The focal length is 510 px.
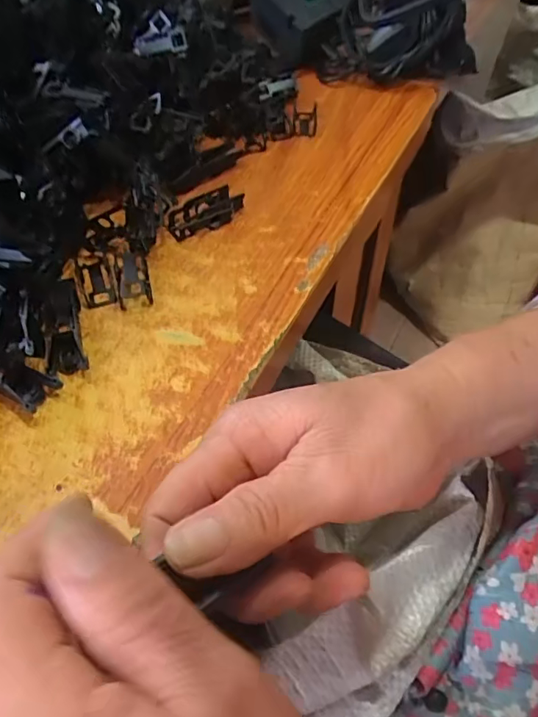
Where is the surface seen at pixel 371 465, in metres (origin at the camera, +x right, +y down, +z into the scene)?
(0.034, 0.035, 0.168)

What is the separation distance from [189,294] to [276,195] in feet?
0.378

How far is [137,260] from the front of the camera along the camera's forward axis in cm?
31.4

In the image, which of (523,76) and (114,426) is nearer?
(114,426)

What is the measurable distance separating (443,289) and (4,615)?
98.0 cm

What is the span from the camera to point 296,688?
0.239m

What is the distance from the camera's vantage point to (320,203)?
0.355 m

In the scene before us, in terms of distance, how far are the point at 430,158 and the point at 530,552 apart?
73.0 centimetres

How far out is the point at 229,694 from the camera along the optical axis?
0.389 ft

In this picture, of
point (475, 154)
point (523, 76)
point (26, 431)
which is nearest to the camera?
point (26, 431)

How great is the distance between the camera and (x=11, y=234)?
0.274m

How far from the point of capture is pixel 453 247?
0.999 meters

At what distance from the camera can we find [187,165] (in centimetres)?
36.6

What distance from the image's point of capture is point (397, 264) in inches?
42.31

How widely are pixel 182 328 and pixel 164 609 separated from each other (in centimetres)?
17.8

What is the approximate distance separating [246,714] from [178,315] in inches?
8.21

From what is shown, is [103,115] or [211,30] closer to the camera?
[103,115]

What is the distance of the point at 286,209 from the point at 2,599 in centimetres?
28.4

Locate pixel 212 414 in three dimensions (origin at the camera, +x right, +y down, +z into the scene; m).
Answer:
(-0.028, 0.027, 0.248)

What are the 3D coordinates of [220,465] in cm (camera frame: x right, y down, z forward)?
(-1.7, 3.8, 18.1)

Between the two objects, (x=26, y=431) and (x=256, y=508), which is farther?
(x=26, y=431)

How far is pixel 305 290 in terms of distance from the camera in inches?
11.84

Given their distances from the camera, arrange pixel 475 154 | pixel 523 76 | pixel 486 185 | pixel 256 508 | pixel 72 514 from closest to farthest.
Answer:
pixel 72 514 < pixel 256 508 < pixel 475 154 < pixel 486 185 < pixel 523 76
